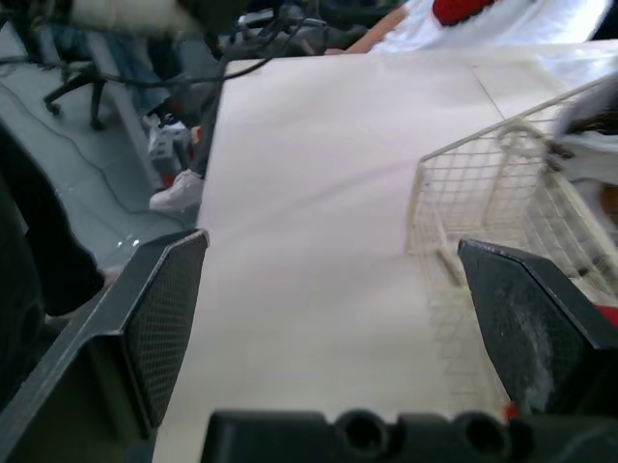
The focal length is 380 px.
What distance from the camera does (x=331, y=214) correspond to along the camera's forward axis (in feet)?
1.241

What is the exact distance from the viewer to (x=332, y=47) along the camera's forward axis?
3.063ft

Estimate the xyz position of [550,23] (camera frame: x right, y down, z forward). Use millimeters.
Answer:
(473, -410, 724)

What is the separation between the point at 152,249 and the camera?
77 millimetres

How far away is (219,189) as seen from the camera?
419mm

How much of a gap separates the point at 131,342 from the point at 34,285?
306 millimetres

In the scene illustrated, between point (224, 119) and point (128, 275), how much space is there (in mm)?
489

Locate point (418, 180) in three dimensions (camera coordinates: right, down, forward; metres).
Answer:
(0.087, -0.042, 0.296)

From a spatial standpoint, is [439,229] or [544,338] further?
[439,229]

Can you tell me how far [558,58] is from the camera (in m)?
0.591

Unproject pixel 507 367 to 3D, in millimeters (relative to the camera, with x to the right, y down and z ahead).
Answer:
(42, 28, 78)

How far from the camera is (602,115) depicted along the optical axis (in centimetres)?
24.8

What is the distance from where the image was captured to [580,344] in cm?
6.1

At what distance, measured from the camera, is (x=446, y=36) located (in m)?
0.824

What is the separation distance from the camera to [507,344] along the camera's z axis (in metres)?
0.079

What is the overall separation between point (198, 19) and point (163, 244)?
9.79 inches

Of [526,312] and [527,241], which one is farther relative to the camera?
[527,241]

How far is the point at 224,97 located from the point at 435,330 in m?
0.446

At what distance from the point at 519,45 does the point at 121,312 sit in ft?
2.652

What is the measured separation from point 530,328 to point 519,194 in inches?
10.80
